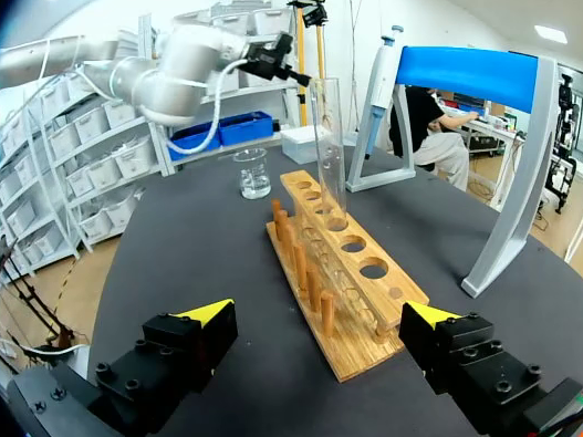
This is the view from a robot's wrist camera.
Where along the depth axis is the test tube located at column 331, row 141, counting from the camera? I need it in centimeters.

16.1

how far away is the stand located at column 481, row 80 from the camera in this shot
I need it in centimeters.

15.7

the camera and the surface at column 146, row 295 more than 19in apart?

nope

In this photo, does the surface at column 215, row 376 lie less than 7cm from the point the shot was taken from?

nope

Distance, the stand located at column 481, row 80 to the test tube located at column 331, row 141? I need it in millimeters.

201

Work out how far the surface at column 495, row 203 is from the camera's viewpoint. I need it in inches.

51.1

